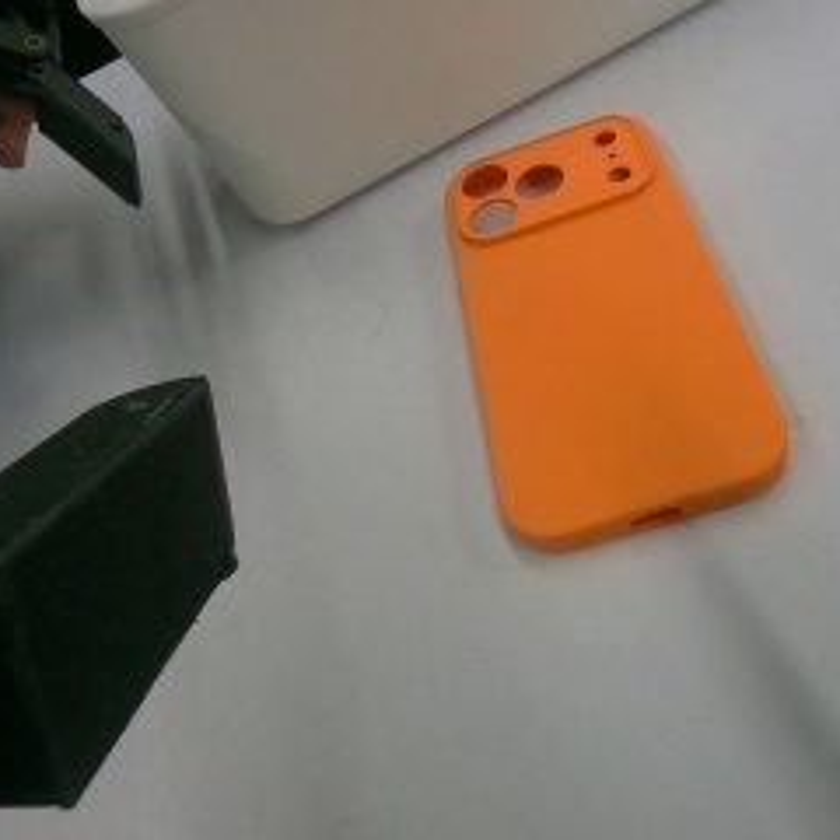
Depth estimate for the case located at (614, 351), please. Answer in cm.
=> ~20.9cm.
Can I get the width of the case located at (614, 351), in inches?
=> ~2.9in.
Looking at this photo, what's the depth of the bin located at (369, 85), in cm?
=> ~26.1cm.
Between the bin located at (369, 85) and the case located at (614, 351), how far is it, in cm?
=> ~13.5cm.
